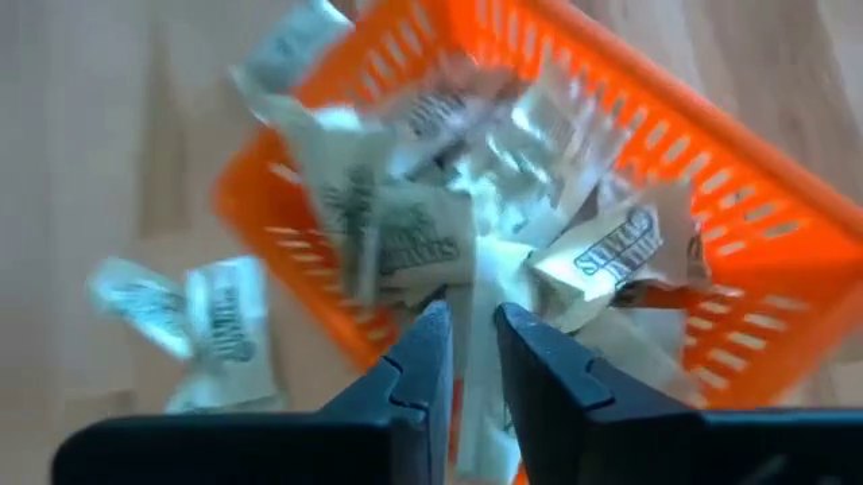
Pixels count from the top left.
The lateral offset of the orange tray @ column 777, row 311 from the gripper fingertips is 8.1 cm to the right.
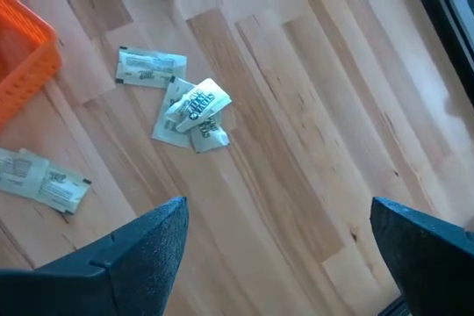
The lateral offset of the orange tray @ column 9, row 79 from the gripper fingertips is 18.2 cm to the left.
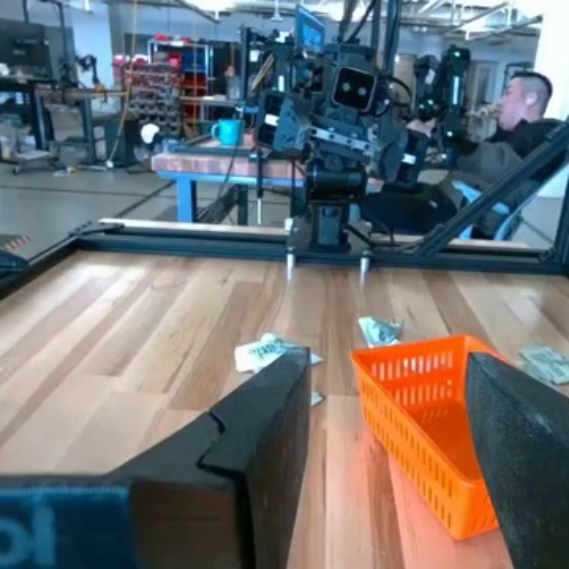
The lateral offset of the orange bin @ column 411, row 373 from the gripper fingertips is 4.0 cm to the right.
